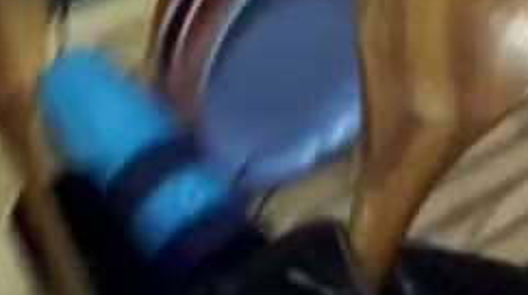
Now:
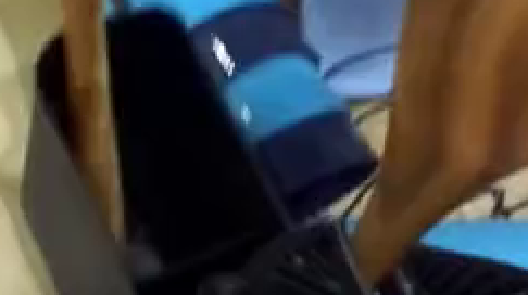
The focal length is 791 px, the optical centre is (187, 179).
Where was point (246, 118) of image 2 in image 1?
[160, 220]
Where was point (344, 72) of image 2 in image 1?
[254, 168]
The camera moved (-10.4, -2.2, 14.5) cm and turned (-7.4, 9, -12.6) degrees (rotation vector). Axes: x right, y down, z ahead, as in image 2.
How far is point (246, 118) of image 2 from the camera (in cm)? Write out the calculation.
Same point in image 1: (160, 220)
Lens distortion: small
Corrected for the turn = (160, 220) rotated by (7.4, -9, 12.6) degrees = (37, 97)
Parallax in x = 37 - 246 = -209 px
Pixels from centre = 37 - 187 = -150 px
Depth = (focal length * move right - pixels from centre * move ahead) / parallax = (791 * (-10.4) - (-150) * 14.5) / (-209) = (-8226.4 - (-2175)) / (-209) = -6051.4 / (-209) = 29.0 cm
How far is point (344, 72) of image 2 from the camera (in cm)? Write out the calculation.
Same point in image 1: (254, 168)
Lens distortion: small
Corrected for the turn = (254, 168) rotated by (7.4, -9, 12.6) degrees = (142, 67)
Parallax in x = 142 - 344 = -202 px
Pixels from centre = 142 - 187 = -45 px
Depth = (focal length * move right - pixels from centre * move ahead) / parallax = (791 * (-10.4) - (-45) * 14.5) / (-202) = (-8226.4 - (-652.5)) / (-202) = -7573.9 / (-202) = 37.5 cm
